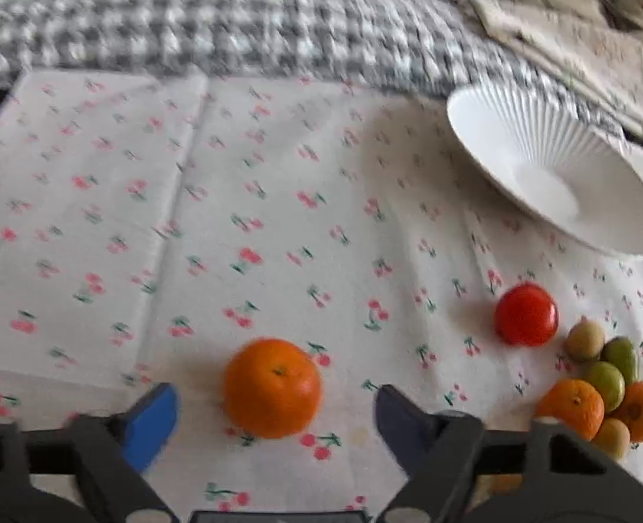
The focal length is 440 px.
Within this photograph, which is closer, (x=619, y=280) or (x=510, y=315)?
(x=510, y=315)

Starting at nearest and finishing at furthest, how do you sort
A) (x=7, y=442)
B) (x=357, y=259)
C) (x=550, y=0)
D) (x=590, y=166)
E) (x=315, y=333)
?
(x=7, y=442) → (x=315, y=333) → (x=357, y=259) → (x=590, y=166) → (x=550, y=0)

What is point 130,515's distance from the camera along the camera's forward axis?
0.056m

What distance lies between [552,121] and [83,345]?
1.450 ft

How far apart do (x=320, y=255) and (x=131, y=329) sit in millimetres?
115

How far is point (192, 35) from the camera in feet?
1.175

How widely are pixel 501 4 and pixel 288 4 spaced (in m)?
0.387

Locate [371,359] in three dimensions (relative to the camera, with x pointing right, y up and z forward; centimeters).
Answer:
(2.6, -4.9, 21.9)

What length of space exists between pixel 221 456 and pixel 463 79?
0.404 meters

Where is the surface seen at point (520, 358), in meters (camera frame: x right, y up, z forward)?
(0.118, -0.055, 0.234)

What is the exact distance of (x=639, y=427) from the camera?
0.628ft

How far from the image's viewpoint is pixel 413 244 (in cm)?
27.2

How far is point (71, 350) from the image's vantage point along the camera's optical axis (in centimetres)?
18.9

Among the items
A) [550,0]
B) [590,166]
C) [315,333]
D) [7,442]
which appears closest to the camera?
[7,442]

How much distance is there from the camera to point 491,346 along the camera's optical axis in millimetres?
235

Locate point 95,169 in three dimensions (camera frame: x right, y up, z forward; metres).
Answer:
(-0.156, 0.067, 0.274)

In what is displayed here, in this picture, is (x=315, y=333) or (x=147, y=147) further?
(x=147, y=147)

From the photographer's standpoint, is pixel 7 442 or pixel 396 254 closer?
pixel 7 442

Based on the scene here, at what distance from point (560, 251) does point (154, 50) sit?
15.32 inches

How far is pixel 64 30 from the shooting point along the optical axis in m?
0.332

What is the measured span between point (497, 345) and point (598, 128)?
0.357 meters

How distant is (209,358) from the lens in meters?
0.203

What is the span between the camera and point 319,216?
0.280 metres
